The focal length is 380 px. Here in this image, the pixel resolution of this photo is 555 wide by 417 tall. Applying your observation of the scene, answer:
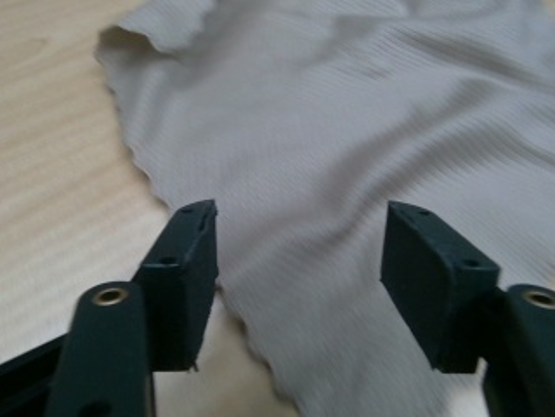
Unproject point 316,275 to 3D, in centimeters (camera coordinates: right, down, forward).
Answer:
(1.3, 2.3, 12.9)

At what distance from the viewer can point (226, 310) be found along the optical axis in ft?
0.396

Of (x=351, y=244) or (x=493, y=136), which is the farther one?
(x=493, y=136)

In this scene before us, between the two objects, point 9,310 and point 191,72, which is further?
point 191,72

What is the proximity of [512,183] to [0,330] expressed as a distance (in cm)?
19.2

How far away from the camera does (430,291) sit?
0.077 m

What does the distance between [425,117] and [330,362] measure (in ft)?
0.387

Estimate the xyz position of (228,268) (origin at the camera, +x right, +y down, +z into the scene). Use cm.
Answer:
(-1.7, 2.1, 12.9)

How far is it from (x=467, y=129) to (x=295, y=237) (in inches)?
3.82

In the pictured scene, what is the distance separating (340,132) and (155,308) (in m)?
0.119

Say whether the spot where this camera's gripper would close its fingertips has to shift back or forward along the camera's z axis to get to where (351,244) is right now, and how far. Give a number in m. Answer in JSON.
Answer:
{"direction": "forward", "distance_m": 0.023}

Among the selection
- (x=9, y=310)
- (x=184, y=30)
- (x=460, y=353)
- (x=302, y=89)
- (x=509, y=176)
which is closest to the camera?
(x=460, y=353)

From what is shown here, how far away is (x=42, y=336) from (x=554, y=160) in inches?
8.11

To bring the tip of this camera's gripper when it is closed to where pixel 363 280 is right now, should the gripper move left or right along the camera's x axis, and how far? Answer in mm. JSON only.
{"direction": "right", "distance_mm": 24}

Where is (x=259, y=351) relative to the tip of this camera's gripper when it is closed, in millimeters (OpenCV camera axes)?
(-11, 36, 0)

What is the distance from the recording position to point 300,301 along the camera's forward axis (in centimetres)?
12.4

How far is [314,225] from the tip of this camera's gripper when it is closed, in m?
0.027

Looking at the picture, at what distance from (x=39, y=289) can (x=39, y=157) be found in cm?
5.9

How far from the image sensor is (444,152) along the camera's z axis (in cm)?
16.3

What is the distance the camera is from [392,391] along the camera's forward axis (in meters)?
0.111

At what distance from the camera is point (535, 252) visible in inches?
5.47

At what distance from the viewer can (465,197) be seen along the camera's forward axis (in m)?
0.151

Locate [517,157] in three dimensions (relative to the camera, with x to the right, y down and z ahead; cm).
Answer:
(10.3, -2.2, 16.4)

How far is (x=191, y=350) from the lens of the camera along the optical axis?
75 mm

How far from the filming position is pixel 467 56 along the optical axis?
0.201 metres

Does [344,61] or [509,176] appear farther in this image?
[344,61]

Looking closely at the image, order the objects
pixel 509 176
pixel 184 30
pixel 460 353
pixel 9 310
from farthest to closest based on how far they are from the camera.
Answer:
pixel 184 30 → pixel 509 176 → pixel 9 310 → pixel 460 353
